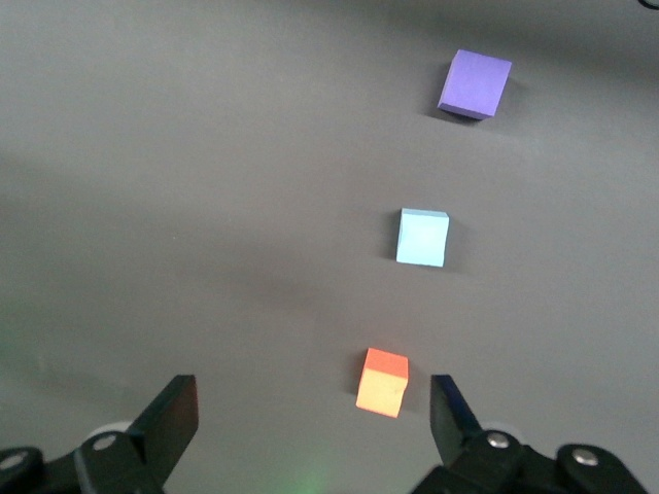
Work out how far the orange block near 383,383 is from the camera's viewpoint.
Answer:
From where the picture was taken, the orange block near 383,383 is about 21.5 inches away.
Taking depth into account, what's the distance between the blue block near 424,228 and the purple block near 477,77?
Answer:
Straight-line distance, the blue block near 424,228 to the purple block near 477,77: 7.2 inches.
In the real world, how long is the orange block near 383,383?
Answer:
The length of the orange block near 383,383 is about 3.3 inches.
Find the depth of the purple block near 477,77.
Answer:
From where the picture was taken, the purple block near 477,77 is about 17.7 inches away.
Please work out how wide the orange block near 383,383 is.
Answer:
Width-wise, the orange block near 383,383 comes in at 2.4 inches.
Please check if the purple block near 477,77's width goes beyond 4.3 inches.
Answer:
no
